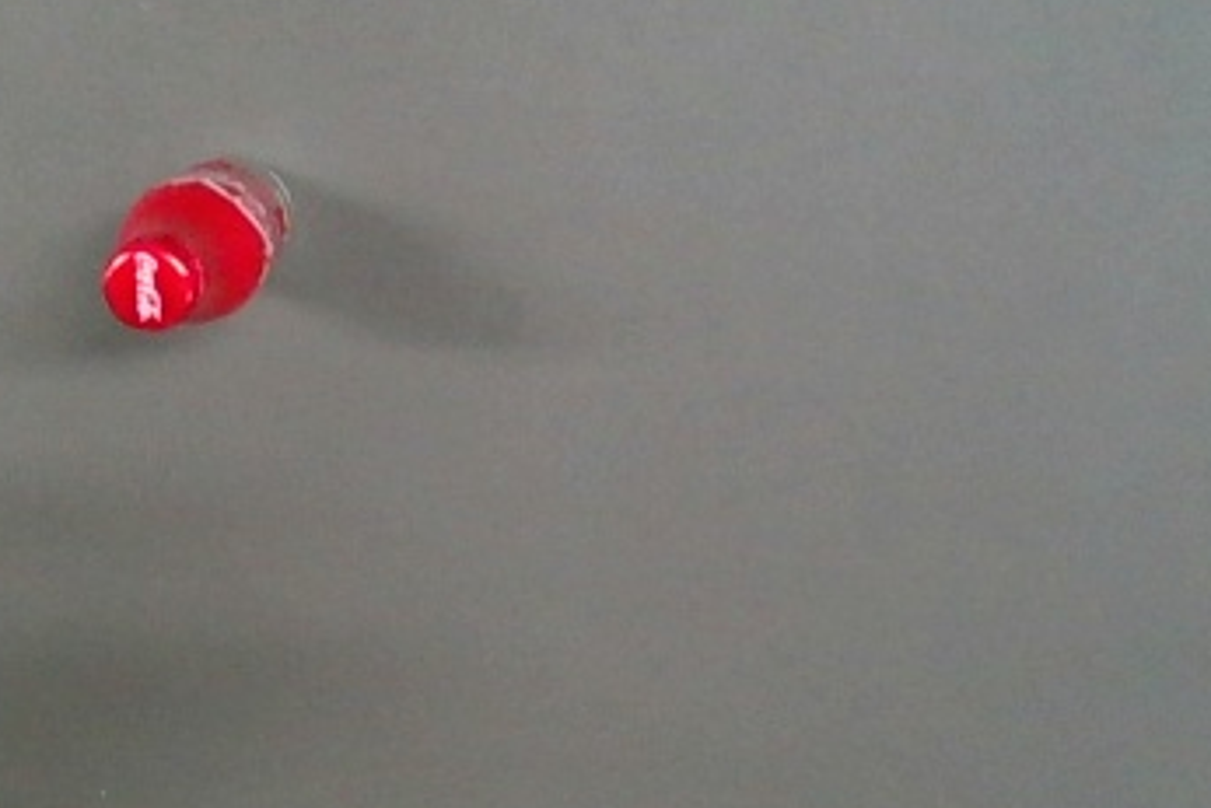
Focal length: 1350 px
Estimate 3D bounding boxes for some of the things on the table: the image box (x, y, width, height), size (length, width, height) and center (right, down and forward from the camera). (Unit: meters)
- red bottle: [102, 157, 185, 175]; [0.044, 0.042, 0.189]; [-0.141, -0.067, 0.485] m

